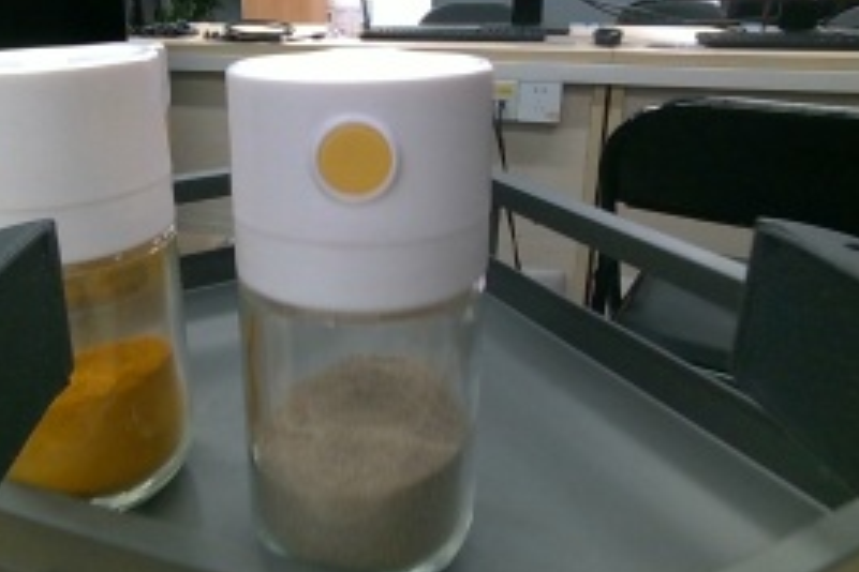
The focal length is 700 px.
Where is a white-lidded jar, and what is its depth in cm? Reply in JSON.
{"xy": [358, 123], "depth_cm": 14.6}
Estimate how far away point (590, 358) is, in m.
0.308
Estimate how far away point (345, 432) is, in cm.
17.1
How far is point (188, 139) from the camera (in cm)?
175.6
